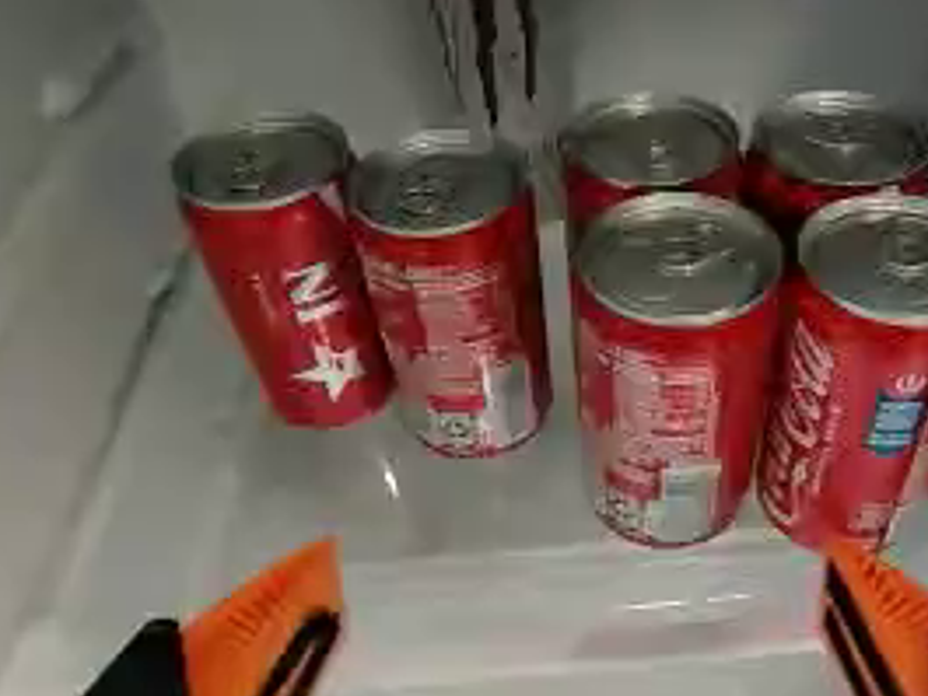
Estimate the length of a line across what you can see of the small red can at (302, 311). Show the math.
Physical span ≈ 10.8 cm
Edge pixels: (251, 125), (334, 425)
Span in the image = √((334 − 251)² + (425 − 125)²) = 311 px
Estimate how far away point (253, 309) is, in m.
0.277
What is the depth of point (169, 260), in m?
0.377
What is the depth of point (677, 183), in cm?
24.7
